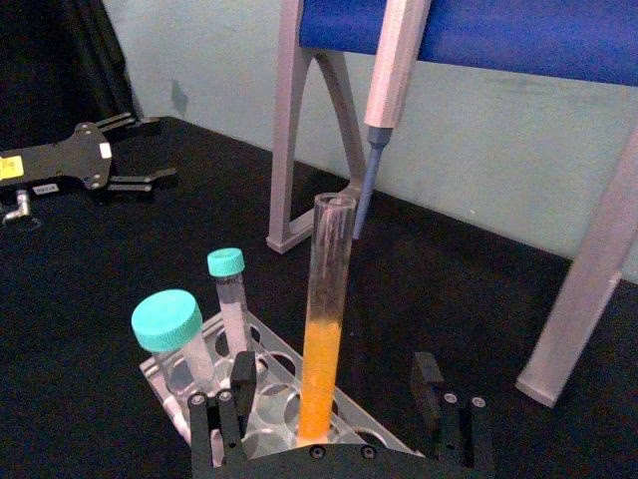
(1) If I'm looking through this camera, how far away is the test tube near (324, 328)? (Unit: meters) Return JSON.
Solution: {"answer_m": 0.193}
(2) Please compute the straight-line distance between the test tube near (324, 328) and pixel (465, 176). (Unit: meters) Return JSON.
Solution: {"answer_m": 0.315}
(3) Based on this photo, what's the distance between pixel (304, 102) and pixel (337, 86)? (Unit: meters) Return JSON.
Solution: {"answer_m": 0.162}
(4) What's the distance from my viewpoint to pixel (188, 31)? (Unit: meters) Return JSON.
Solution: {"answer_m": 0.664}
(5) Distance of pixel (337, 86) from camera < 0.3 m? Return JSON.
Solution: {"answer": false}
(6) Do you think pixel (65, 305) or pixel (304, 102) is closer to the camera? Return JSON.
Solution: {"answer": "pixel (65, 305)"}
